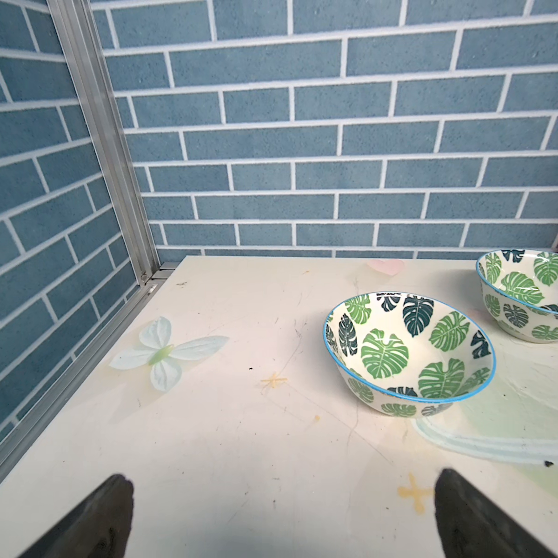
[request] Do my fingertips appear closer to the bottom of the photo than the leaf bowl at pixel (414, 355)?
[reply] yes
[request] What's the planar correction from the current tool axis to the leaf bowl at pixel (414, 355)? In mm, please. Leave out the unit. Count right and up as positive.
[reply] [121, -90]
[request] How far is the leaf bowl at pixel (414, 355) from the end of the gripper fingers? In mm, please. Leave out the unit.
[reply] 229
